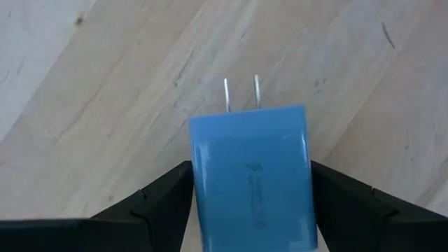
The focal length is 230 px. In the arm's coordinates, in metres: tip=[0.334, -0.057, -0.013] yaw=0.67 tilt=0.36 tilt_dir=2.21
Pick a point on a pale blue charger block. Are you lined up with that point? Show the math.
Pale blue charger block: at (251, 176)
Going straight down, the gripper lands at: (246, 167)
Gap right in the picture ~ -0.001 m
Gap up in the picture ~ 0.001 m
Picture right, in the arm's axes = (cos(yaw), sin(yaw)) = (cos(0.67), sin(0.67)) = (0.784, 0.621)
Picture up, in the arm's axes = (-sin(yaw), cos(yaw)) = (-0.621, 0.784)
Move = gap right * picture right + gap up * picture up = -0.001 * (0.784, 0.621) + 0.001 * (-0.621, 0.784) = (-0.001, 0.000) m
New position = tip + move = (0.334, -0.057) + (-0.001, 0.000) = (0.333, -0.057) m
Length of the move = sqrt((-0.001)**2 + 0.000**2) = 0.001 m
Lined up (within 0.02 m)? 0.001 < 0.02, so yes
